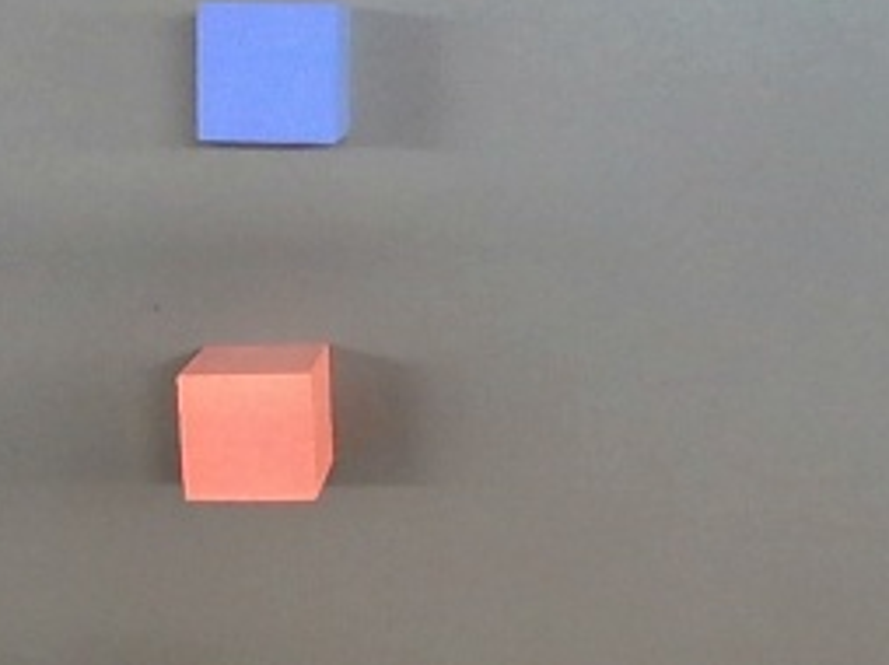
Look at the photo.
Planning a pinch grasp: is the small light sky-blue matte cube @ <267, 57> narrower than the 8 centimetres finger gap?
A: No B: Yes
B
What's the camera depth reading for the small light sky-blue matte cube @ <267, 57>?
A: 58 centimetres B: 127 centimetres
A
Need depth of the orange block @ <253, 400> from the camera.
A: 36 centimetres B: 21 centimetres C: 62 centimetres
C
Can you measure the small light sky-blue matte cube @ <267, 57> to the orange block @ <253, 400>?
A: 4 centimetres B: 2 centimetres C: 15 centimetres D: 8 centimetres
C
